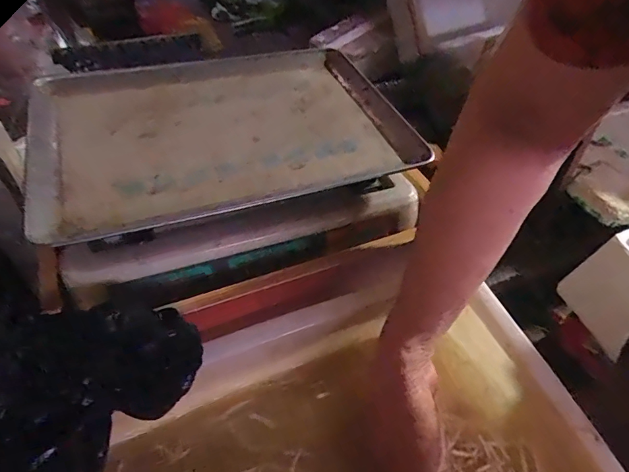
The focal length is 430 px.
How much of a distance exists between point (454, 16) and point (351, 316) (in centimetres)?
124.0

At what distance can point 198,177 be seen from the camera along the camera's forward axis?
358 mm

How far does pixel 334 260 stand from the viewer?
366mm

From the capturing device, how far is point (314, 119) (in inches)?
17.09

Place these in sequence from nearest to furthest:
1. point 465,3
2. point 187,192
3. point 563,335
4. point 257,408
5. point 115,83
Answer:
point 187,192 < point 257,408 < point 115,83 < point 563,335 < point 465,3

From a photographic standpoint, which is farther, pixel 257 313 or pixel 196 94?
pixel 196 94

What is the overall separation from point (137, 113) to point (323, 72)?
0.218m

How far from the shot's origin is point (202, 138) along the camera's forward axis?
40.0 centimetres

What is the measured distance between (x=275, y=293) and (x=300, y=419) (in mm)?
125

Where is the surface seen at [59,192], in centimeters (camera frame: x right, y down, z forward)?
(-20.2, -3.4, 33.8)

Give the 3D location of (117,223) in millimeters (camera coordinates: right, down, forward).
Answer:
(-151, -10, 326)

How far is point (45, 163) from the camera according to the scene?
1.183ft

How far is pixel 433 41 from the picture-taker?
51.20 inches

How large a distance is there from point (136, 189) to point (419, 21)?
1162 millimetres

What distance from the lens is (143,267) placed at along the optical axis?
0.336 m

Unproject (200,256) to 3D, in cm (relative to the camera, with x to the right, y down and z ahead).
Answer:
(-9.3, 1.7, 35.1)

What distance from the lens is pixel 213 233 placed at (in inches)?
13.85

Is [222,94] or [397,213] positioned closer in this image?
[397,213]

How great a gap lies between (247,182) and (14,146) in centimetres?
45.4

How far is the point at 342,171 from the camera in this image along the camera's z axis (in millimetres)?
382

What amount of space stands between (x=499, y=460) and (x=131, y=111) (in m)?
0.460

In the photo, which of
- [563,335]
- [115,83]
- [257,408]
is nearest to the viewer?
[257,408]
